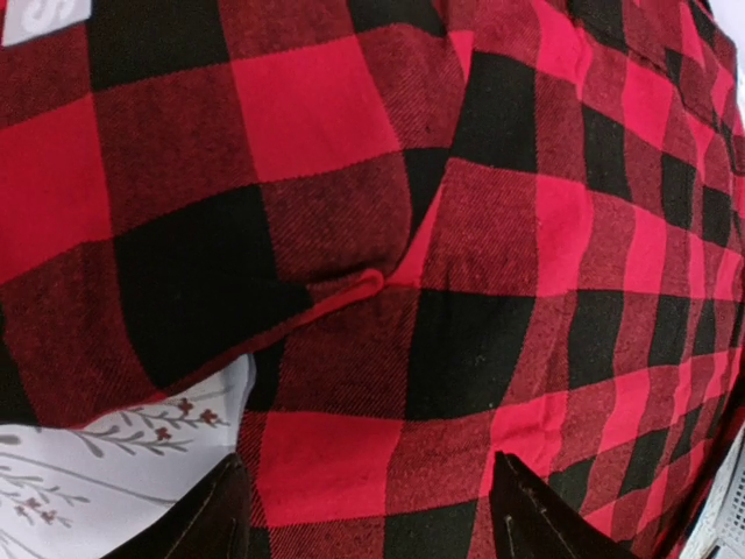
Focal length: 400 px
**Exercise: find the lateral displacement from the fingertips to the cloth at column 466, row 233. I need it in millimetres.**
right: 29

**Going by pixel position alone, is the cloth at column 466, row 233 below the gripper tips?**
no

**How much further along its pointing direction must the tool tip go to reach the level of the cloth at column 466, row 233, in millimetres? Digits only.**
50

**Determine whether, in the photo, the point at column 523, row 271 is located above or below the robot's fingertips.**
above

